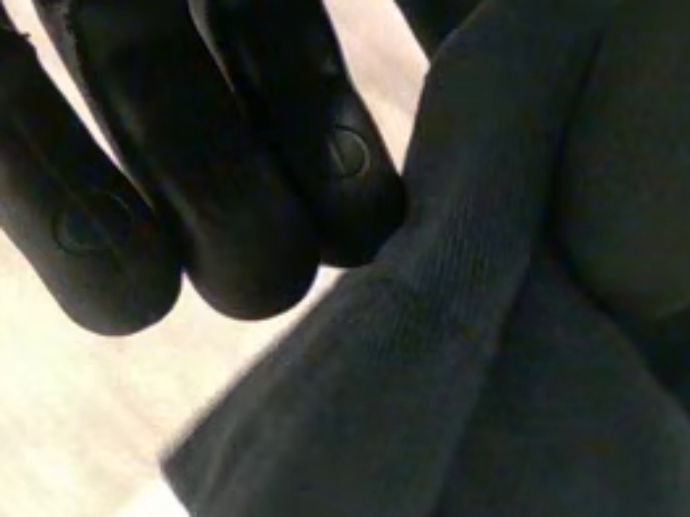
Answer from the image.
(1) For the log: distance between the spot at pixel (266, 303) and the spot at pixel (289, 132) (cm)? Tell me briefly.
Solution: That's roughly 2.2 centimeters.
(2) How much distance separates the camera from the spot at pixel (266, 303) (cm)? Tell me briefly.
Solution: Estimated at 12.9 centimeters.
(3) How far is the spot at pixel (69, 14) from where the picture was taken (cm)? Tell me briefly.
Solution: Maybe 12.9 centimeters.
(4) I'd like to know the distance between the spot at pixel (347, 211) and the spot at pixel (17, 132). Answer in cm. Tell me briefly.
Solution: About 4.0 centimeters, straight-line.
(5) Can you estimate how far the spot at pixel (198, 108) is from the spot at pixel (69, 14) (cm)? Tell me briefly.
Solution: Close to 2.0 centimeters.
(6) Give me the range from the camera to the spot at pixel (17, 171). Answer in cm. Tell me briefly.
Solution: Close to 12.1 centimeters.
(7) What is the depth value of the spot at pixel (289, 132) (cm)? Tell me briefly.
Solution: Its depth is about 13.2 centimeters.
